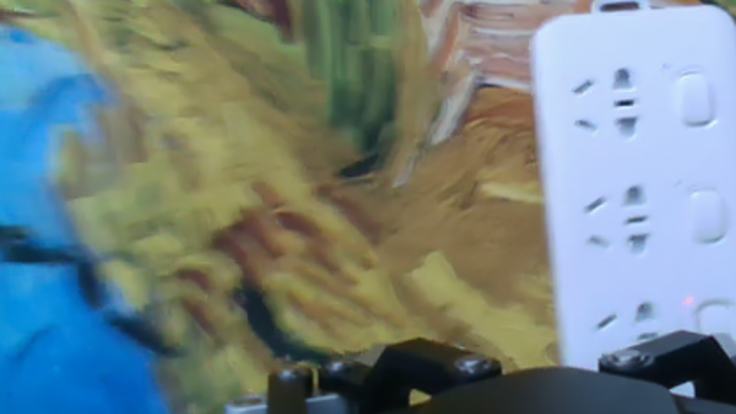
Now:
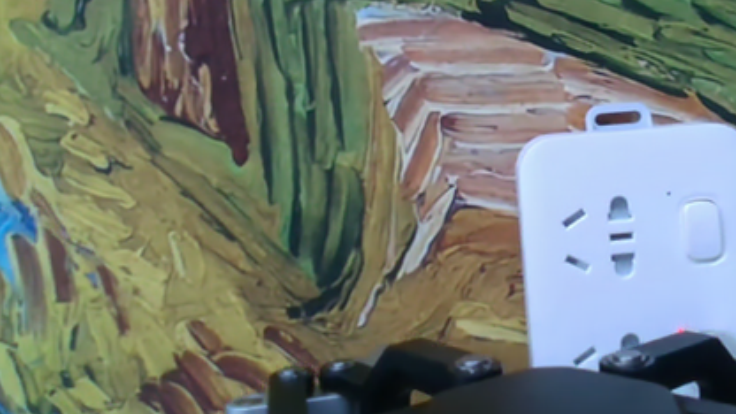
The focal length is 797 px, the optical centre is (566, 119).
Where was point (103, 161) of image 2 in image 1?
[164, 40]
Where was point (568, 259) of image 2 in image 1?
[579, 122]
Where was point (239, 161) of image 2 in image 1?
[285, 42]
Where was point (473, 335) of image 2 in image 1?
[497, 195]
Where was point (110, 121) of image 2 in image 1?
[168, 3]
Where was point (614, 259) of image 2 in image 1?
[619, 122]
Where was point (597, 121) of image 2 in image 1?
[601, 8]
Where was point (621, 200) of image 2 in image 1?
[624, 72]
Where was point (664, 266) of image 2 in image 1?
[662, 129]
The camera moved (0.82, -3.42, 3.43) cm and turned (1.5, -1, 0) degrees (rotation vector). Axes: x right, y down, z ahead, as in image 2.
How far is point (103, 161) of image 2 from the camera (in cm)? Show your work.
Same point in image 1: (164, 40)
Lens distortion: small
Corrected for the turn = (164, 40) rotated by (-1.5, 1, 0) degrees = (182, 62)
Parallax in y = 62 - 161 = -99 px
Pixels from centre = 62 - 119 = -57 px
Depth = (focal length × move down - pixels from centre × move ahead) / parallax = (797 × (-3.42) - (-57) × 3.43) / (-99) = (-2725.74 - (-195.51)) / (-99) = -2530.23 / (-99) = 25.6 cm
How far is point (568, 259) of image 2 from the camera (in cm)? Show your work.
Same point in image 1: (579, 122)
Lens distortion: small
Corrected for the turn = (579, 122) rotated by (-1.5, 1, 0) degrees = (593, 143)
Parallax in y = 143 - 259 = -116 px
Pixels from centre = 143 - 119 = 24 px
Depth = (focal length × move down - pixels from centre × move ahead) / parallax = (797 × (-3.42) - 24 × 3.43) / (-116) = (-2725.74 - 82.32) / (-116) = -2808.06 / (-116) = 24.2 cm
